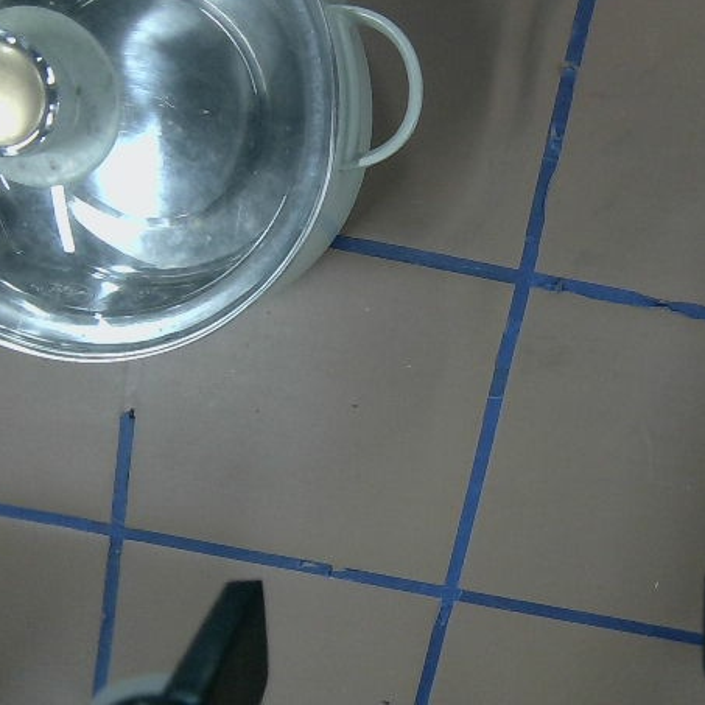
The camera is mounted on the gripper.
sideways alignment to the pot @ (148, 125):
Left 16.4 cm
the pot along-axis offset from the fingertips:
25.1 cm
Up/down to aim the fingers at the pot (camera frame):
Up
